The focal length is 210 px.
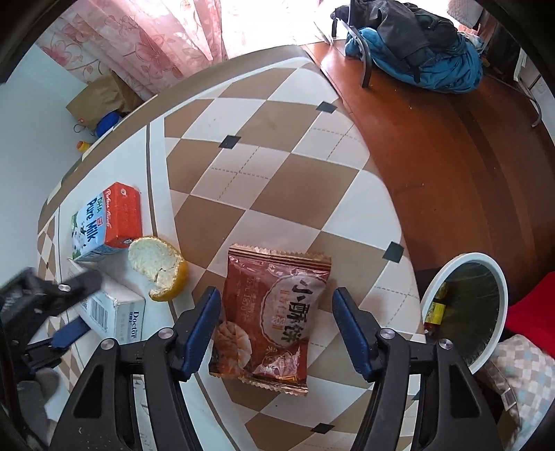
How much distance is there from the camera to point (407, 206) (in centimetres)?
53.2

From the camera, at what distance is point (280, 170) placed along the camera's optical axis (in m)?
0.14

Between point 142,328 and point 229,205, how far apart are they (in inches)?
5.20

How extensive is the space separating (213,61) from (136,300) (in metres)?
0.81

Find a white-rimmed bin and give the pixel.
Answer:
(465, 256)

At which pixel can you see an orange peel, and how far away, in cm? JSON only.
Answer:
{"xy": [158, 269], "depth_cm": 13.9}

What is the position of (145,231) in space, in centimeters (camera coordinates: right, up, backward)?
(-11.1, 0.3, -15.7)

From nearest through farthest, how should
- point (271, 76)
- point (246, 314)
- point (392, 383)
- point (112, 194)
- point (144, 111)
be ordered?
point (392, 383)
point (246, 314)
point (112, 194)
point (271, 76)
point (144, 111)

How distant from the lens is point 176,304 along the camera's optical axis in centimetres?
14.4

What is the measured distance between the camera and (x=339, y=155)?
0.451 feet

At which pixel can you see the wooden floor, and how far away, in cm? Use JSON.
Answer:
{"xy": [451, 156], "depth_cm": 51.5}

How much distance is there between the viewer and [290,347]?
10.8 centimetres

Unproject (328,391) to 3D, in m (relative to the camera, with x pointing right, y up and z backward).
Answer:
(0.036, -0.108, -0.116)

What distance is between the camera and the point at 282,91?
0.15 meters

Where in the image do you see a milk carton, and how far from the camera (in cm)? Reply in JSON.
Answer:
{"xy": [101, 222], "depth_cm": 13.3}

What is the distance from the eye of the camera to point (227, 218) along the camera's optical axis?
0.14 m

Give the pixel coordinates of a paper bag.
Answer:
(101, 97)

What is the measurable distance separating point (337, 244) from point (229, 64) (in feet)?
0.69

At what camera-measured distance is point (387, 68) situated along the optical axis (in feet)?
1.65

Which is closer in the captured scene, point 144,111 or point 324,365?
point 324,365

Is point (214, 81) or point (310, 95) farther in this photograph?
point (214, 81)

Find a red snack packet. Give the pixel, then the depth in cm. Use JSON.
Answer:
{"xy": [273, 312], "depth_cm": 11.2}

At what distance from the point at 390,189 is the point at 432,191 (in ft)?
0.51
